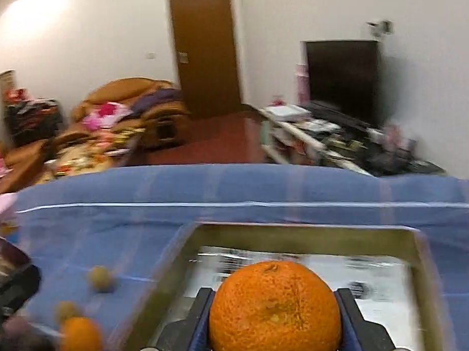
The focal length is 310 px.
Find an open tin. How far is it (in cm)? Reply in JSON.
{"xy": [427, 273], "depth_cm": 19.2}
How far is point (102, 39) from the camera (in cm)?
316.6
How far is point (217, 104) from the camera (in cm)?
415.5
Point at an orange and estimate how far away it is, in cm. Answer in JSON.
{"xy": [274, 326], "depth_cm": 8.7}
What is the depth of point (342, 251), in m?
0.265
